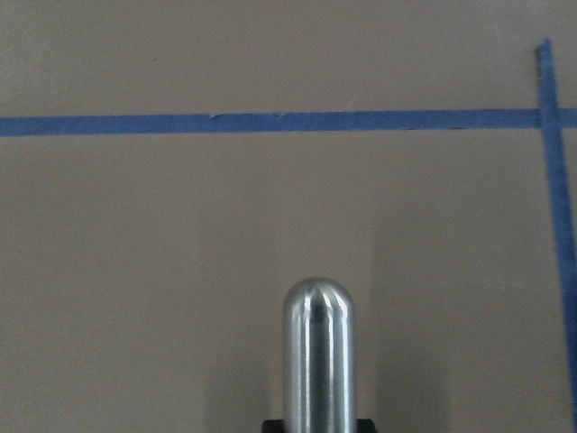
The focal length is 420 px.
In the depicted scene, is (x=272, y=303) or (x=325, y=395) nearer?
(x=325, y=395)

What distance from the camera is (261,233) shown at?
202 millimetres

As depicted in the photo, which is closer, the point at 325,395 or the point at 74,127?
the point at 325,395

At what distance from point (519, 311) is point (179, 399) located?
0.537 ft

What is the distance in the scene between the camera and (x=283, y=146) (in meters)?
0.206

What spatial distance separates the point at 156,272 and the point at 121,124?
76 mm

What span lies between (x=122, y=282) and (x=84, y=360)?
0.040 m

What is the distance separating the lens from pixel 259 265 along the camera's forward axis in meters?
0.200

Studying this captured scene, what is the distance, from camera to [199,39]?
213 millimetres

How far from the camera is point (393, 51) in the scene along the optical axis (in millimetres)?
211

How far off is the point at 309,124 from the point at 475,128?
0.081 m

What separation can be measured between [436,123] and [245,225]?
0.348 feet

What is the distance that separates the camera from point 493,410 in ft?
0.627

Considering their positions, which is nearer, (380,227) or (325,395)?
(325,395)

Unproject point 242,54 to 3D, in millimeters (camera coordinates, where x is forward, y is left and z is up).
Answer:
(212, 23, 83)

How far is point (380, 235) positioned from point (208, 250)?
83 millimetres

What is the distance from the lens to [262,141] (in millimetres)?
207

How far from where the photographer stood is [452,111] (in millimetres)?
207

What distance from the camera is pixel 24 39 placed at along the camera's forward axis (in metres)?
0.214

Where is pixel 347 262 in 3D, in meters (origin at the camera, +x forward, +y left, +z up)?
(0.199, -0.028, -0.021)

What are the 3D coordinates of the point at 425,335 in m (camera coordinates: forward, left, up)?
(0.194, -0.063, -0.054)
